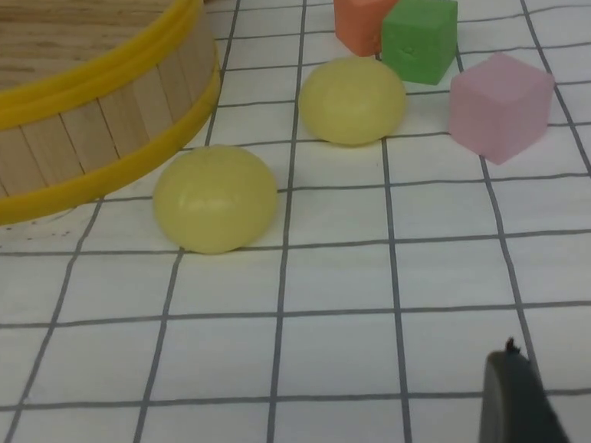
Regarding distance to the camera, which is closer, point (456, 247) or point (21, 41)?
point (456, 247)

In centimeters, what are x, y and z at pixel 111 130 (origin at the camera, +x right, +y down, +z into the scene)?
(-8.8, -4.3, 33.6)

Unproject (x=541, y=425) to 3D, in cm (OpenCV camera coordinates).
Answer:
(3.2, 2.6, 8.9)

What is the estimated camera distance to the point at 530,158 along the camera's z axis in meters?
0.34

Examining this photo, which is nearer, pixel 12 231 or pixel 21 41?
pixel 12 231

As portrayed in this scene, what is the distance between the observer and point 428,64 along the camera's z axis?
386 millimetres

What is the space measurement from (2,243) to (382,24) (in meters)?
0.24

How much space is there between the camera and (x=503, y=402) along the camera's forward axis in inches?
3.68

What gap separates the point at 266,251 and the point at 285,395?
0.08 m

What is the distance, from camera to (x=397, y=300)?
0.918 ft

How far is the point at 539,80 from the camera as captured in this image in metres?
0.32

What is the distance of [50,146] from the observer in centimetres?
32.5

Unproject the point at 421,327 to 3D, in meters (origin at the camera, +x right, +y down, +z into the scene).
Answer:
(0.049, 0.041, 0.268)

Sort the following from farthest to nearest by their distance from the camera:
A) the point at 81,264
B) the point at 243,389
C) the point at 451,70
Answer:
the point at 451,70, the point at 81,264, the point at 243,389

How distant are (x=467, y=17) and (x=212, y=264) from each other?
251 millimetres

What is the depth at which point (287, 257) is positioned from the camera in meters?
0.31

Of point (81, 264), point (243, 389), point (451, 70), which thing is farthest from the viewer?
point (451, 70)

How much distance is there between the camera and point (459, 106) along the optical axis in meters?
0.34

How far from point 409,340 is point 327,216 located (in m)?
0.08

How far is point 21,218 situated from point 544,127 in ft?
0.85

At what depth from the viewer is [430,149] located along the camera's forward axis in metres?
0.35

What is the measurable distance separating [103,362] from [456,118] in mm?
200

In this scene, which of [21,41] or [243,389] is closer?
[243,389]
